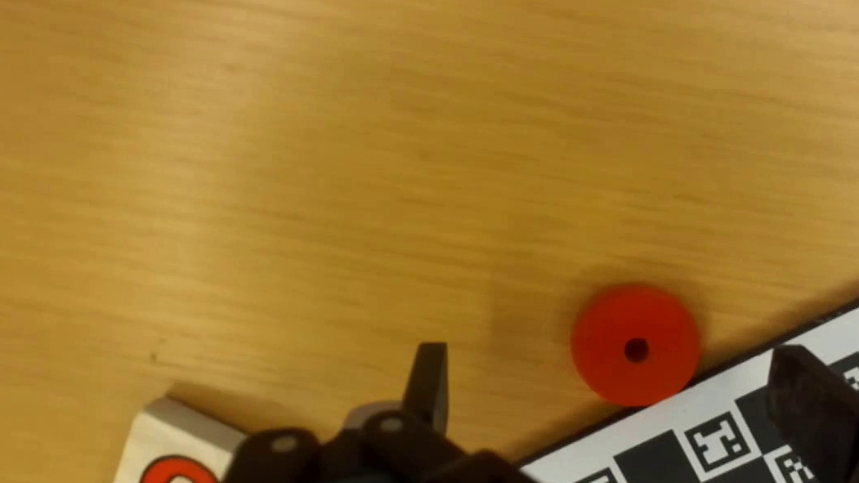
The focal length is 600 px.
Jaw opening for the orange-red disc seen at 633,325? Answer in centimetres. Round it. -> 4 cm
